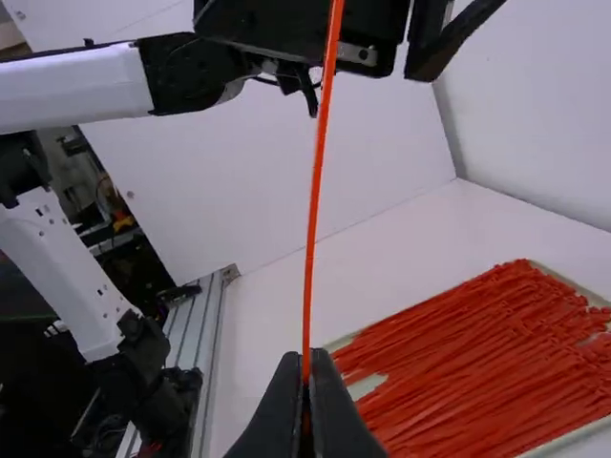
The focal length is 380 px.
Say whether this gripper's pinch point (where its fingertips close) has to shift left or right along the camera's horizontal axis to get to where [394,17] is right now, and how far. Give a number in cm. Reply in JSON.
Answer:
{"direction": "right", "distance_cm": 5.3}

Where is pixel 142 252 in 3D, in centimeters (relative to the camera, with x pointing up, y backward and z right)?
(-9.0, -177.6, -78.0)

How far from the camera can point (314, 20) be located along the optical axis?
202 mm

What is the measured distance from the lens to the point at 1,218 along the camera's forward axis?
356 millimetres

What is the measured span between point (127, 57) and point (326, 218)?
69.6 centimetres

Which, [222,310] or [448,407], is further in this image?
[222,310]

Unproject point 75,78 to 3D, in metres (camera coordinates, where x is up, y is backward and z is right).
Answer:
(0.125, -0.299, -0.186)

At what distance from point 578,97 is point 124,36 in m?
0.829

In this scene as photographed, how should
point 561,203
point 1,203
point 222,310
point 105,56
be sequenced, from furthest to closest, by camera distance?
point 222,310
point 561,203
point 1,203
point 105,56

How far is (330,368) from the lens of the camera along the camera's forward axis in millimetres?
80

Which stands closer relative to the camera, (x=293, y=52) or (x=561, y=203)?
(x=293, y=52)

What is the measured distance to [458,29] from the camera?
178mm

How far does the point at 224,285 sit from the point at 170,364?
0.287 meters

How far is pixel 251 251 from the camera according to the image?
95.0 cm

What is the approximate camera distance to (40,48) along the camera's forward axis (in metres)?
0.748

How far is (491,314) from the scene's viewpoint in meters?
0.500

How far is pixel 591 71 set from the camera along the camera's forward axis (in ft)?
1.681

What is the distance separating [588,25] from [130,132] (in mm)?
831

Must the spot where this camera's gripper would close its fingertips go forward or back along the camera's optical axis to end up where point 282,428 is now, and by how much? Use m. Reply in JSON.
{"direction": "back", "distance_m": 0.036}

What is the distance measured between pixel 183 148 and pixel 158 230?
0.209 meters

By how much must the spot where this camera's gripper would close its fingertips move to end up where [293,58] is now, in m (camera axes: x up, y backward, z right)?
(0.136, -0.122, -0.008)

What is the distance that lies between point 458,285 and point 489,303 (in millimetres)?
66

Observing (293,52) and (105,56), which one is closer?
(293,52)

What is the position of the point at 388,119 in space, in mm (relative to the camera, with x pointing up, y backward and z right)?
(272, -893, 194)

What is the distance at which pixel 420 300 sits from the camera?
597 millimetres

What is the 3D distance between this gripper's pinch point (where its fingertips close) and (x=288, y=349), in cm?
54.9

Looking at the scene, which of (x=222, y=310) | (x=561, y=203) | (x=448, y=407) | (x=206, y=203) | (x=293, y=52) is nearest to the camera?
(x=293, y=52)
